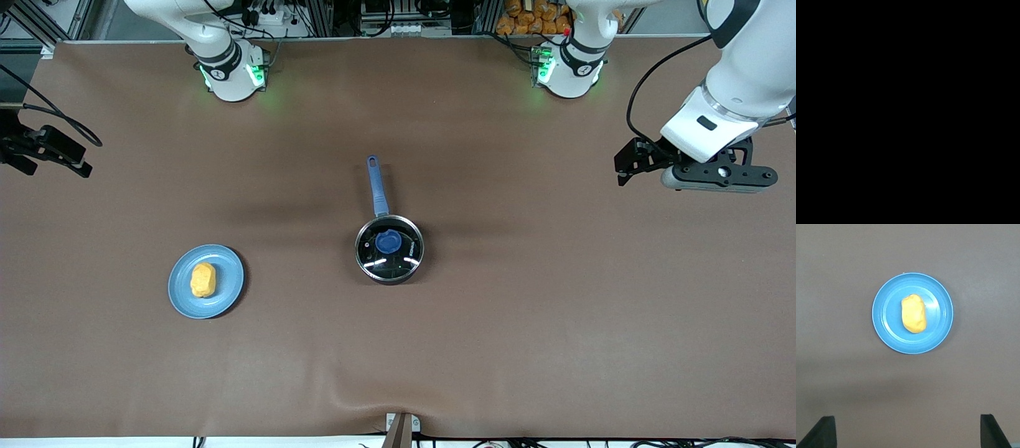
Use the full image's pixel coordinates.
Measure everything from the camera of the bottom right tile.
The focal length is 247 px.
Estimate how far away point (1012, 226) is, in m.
0.595
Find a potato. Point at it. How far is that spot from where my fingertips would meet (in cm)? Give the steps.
Where the fingertips would meet: pixel (908, 419), depth ≈ 16.4 cm
Potato: pixel (914, 313), depth ≈ 57.4 cm
Forward = object depth - fingertip depth = 57.4 - 16.4 = 41.0 cm
Right of the fingertips ≈ -1.3 cm
Down from the fingertips ≈ -9.7 cm
Total distance = √(forward² + right² + down²) = √(41.0² + (-1.3)² + (-9.7)²) = 42.2 cm
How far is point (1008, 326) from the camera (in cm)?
60.7
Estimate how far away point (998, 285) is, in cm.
60.4
